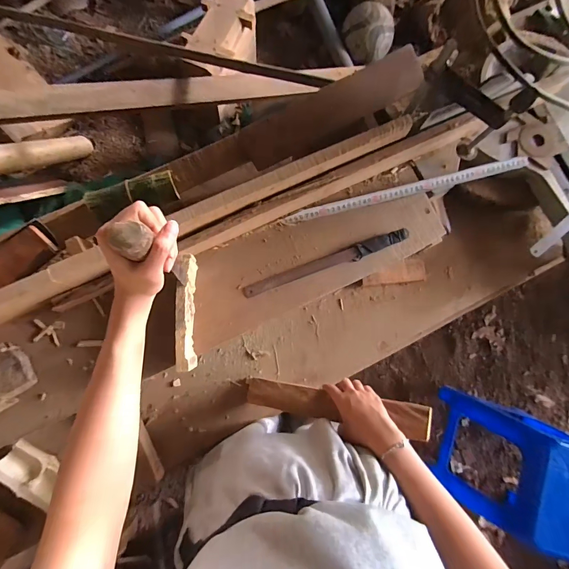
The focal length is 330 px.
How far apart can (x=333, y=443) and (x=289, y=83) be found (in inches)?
40.89

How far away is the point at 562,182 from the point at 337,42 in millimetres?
1073

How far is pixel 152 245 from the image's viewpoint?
11.30 inches

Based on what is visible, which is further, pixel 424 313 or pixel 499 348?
pixel 499 348

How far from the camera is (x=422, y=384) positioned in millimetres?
1233

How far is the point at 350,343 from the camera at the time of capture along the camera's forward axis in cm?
65.3

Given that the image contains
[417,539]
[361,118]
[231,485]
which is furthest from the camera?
[361,118]

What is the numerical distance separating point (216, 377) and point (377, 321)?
1.092 feet

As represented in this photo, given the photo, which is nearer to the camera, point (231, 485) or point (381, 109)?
point (231, 485)

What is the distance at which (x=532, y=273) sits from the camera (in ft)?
2.368

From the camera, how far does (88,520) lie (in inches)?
10.76

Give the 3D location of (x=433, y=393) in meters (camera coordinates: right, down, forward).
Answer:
(0.552, 0.406, 1.227)

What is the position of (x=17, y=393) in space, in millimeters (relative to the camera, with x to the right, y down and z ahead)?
(-422, 173, 521)

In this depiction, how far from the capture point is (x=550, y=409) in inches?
48.97

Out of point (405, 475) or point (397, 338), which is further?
point (397, 338)

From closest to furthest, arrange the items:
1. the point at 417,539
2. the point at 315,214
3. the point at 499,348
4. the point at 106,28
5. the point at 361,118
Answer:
the point at 417,539
the point at 315,214
the point at 361,118
the point at 499,348
the point at 106,28

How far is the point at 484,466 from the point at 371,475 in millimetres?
1162

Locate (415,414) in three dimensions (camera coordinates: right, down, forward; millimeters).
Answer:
(196, 193, 492)

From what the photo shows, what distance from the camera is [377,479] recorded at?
374mm

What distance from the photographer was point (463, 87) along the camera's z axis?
52.3 cm

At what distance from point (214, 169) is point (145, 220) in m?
0.393

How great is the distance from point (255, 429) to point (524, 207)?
674 mm

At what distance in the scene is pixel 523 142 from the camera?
0.637 meters
